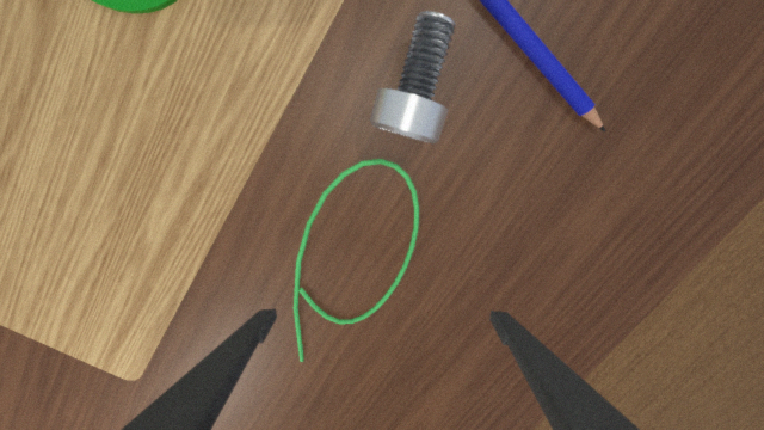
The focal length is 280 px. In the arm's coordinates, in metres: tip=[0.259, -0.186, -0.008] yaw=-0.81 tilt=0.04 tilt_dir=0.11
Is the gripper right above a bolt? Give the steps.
Bolt: pixel (418, 81)
Spot straight below the gripper: (381, 254)
Error right in the picture: about 0.018 m
Error up in the picture: about 0.103 m
Picture right, in the arm's axes = (cos(yaw), sin(yaw)) = (cos(-0.81), sin(-0.81)) = (0.689, -0.724)
Picture up, in the arm's axes = (-sin(yaw), cos(yaw)) = (0.724, 0.689)
Move = error right * picture right + error up * picture up = 0.018 * (0.689, -0.724) + 0.103 * (0.724, 0.689) = (0.087, 0.058) m
New position = tip + move = (0.259, -0.186) + (0.087, 0.058) = (0.346, -0.128) m
Length of the move = sqrt(0.087^2 + 0.058^2) = 0.105 m
Lined up (within 0.02 m)? 0.105 >= 0.02, so no
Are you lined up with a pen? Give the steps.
Pen: pixel (543, 59)
Spot straight below the gripper: (381, 254)
Error right in the picture: about 0.087 m
Error up in the picture: about 0.117 m
Picture right, in the arm's axes = (cos(yaw), sin(yaw)) = (cos(-0.81), sin(-0.81)) = (0.689, -0.724)
Picture up, in the arm's axes = (-sin(yaw), cos(yaw)) = (0.724, 0.689)
Move = error right * picture right + error up * picture up = 0.087 * (0.689, -0.724) + 0.117 * (0.724, 0.689) = (0.145, 0.018) m
New position = tip + move = (0.259, -0.186) + (0.145, 0.018) = (0.404, -0.168) m
Length of the move = sqrt(0.145^2 + 0.018^2) = 0.146 m
Lined up (within 0.02 m)? 0.146 >= 0.02, so no
